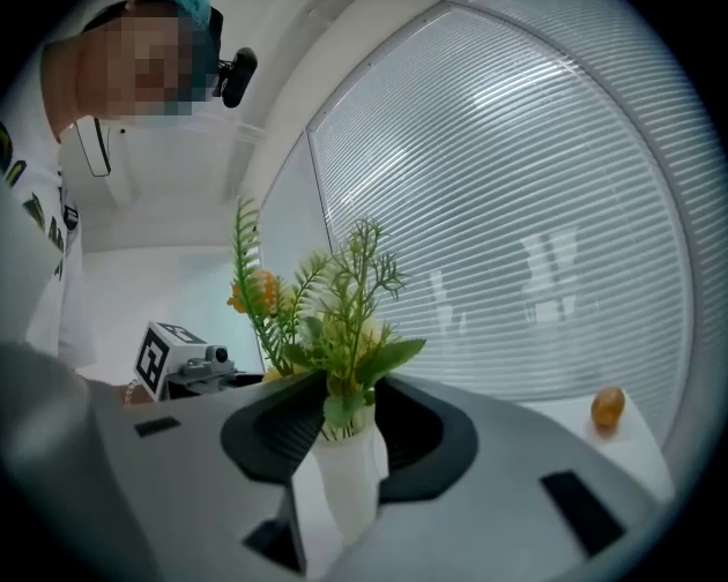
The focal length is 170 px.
between the spot at (220, 158) and the spot at (290, 186) which is further from camera
spot at (220, 158)

Which is nearest the camera out of the spot at (377, 191) and the spot at (415, 147)?
spot at (415, 147)

Given the spot at (462, 201) and the spot at (247, 188), return the one farther from the camera.
spot at (247, 188)

Camera-to-spot at (472, 213) range? (Unit: millimeters) Digits only.
384

